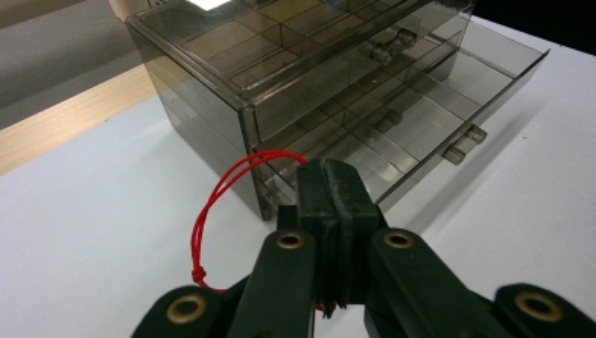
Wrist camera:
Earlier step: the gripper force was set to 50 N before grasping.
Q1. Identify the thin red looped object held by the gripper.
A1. a red cord bracelet

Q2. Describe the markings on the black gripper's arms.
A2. brass-coloured rings around round holes

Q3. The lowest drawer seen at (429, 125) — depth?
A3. Approximately 29.3 centimeters

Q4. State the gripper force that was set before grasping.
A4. 50 N

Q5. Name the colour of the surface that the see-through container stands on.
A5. white

